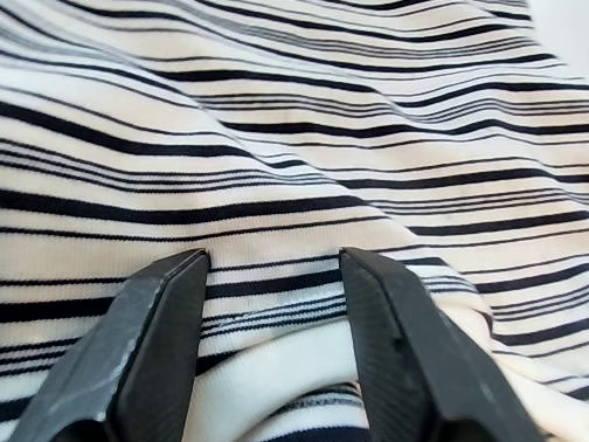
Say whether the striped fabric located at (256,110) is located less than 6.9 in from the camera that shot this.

yes

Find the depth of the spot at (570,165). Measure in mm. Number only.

169

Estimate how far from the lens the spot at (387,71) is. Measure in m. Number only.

0.164

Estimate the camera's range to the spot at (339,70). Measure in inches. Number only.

6.0

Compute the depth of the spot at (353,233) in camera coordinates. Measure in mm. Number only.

112

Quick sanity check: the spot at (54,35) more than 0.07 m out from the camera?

yes

